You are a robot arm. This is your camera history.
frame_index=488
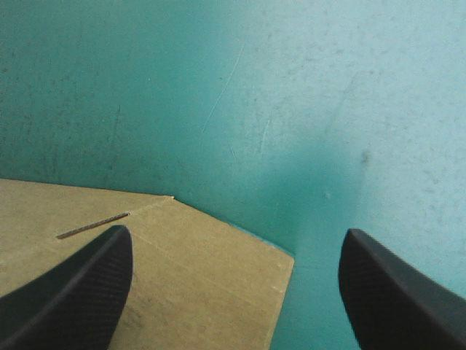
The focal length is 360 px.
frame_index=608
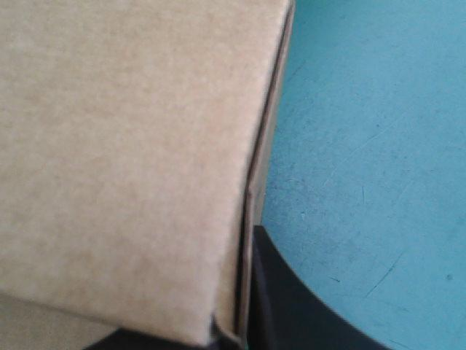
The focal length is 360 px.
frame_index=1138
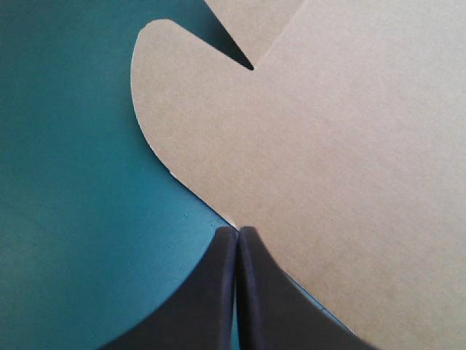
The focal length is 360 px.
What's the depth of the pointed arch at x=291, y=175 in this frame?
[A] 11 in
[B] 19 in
A
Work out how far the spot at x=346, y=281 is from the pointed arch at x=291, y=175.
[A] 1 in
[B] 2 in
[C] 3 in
C
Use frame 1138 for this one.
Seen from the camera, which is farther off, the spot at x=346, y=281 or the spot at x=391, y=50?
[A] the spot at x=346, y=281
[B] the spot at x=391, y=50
B
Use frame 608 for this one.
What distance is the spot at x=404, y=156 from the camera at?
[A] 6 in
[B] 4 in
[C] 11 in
C
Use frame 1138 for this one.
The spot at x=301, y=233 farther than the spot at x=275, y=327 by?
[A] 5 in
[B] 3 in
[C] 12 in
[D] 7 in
D
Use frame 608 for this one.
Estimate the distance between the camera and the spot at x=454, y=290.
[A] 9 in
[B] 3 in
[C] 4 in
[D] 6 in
A
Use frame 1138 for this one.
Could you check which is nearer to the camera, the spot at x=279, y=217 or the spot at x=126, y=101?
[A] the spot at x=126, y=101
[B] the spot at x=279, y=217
B
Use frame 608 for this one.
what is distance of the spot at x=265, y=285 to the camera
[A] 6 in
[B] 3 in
B
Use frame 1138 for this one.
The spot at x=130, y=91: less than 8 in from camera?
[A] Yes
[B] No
B
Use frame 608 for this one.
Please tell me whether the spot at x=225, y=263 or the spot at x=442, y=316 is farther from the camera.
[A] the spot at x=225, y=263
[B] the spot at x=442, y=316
B
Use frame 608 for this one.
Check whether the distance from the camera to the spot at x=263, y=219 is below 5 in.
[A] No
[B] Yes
A
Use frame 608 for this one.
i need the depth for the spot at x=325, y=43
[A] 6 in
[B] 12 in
B
